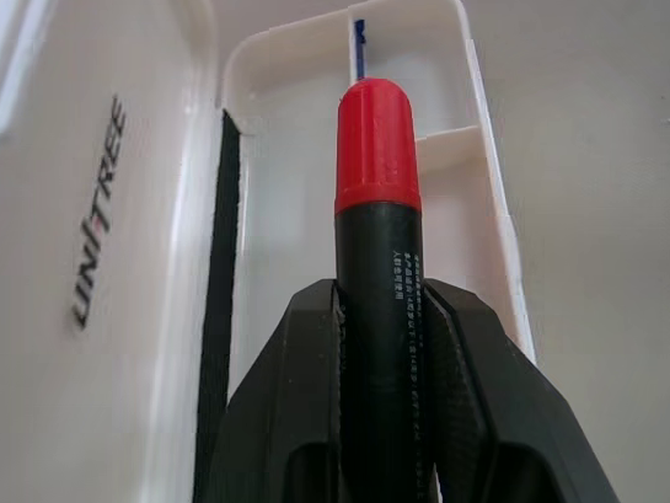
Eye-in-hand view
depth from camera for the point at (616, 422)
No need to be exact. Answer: 0.11 m
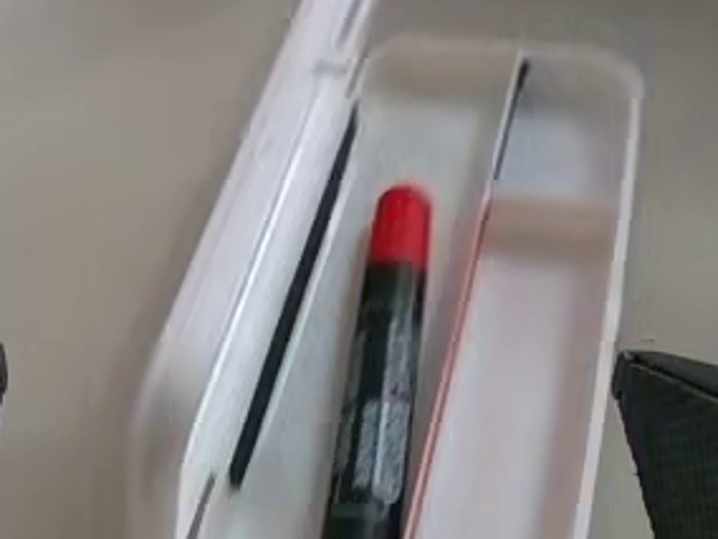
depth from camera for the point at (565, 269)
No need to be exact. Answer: 0.27 m
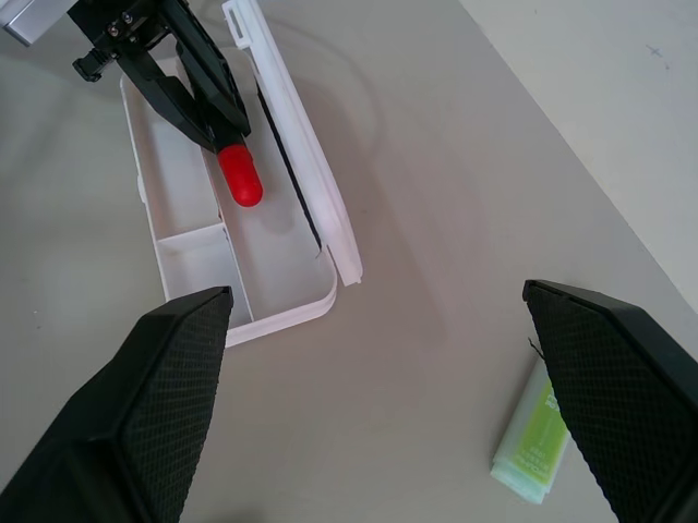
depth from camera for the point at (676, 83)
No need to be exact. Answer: 0.34 m
